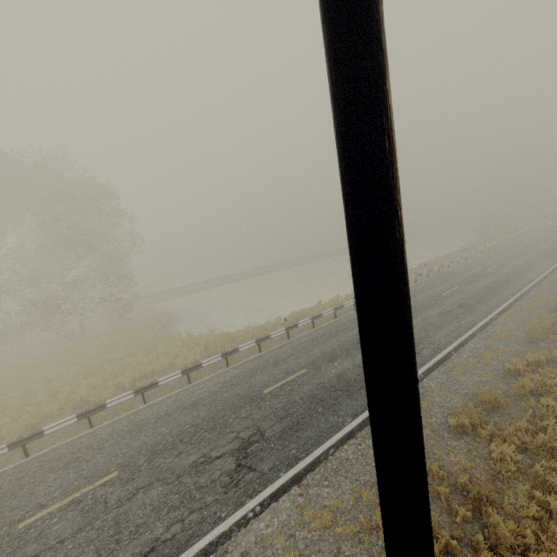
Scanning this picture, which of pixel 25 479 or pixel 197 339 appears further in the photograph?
pixel 197 339

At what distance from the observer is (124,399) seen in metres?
11.6

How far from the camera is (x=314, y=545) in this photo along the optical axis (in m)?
5.69

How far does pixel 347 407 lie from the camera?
30.9ft

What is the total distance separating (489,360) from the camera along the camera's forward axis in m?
10.9

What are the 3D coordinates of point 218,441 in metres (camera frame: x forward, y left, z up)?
(8.78, 1.91, -5.15)

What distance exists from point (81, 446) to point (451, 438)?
12.0 m

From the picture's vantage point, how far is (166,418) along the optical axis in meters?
10.6

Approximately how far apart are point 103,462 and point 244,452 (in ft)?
15.1

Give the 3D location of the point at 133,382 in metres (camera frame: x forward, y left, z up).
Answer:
(14.89, 7.75, -5.56)

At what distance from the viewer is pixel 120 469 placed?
8.32 metres

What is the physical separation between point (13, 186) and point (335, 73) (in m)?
29.4

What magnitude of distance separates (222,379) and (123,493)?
19.0 feet

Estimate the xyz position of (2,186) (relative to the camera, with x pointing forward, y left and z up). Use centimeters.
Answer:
(2178, 2161, 718)

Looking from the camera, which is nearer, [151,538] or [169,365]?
[151,538]

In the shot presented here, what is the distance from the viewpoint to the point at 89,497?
7.52 metres

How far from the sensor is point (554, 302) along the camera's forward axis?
15.4 metres

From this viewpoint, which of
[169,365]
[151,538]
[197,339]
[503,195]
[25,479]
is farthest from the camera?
[503,195]

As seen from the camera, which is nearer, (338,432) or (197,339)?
(338,432)

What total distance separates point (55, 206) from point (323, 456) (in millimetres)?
24856

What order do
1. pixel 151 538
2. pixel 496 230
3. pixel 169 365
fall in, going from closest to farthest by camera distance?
pixel 151 538, pixel 169 365, pixel 496 230
